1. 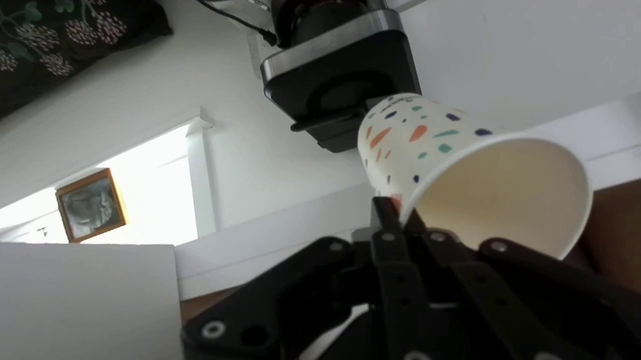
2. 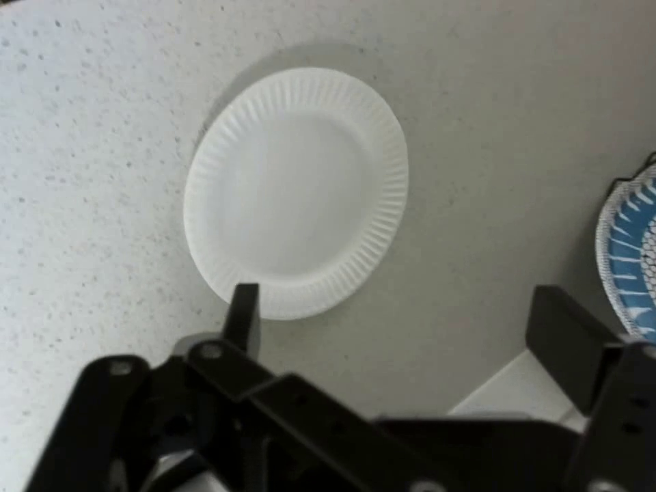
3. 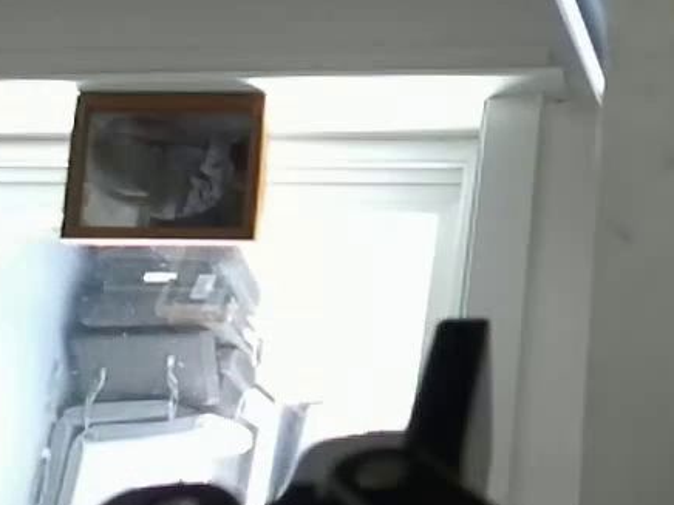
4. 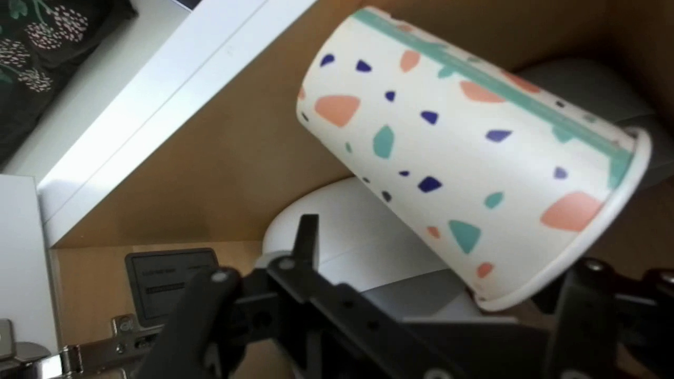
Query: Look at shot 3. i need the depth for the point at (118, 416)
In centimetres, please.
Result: 121.4 cm, roughly.
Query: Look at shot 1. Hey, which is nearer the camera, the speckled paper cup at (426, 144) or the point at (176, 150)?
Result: The closer one is the speckled paper cup at (426, 144).
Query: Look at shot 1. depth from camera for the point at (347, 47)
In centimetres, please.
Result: The point at (347, 47) sits about 39.1 cm away.
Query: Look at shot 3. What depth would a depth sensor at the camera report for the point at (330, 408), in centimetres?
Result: It's roughly 109.6 cm from the lens.
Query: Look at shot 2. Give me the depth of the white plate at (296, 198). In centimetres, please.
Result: Estimated at 44.7 cm.
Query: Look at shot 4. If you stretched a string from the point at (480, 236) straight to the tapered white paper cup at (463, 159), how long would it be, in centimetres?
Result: Approximately 2.6 cm.
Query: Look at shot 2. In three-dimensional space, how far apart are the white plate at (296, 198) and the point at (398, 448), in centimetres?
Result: They're about 37.9 cm apart.
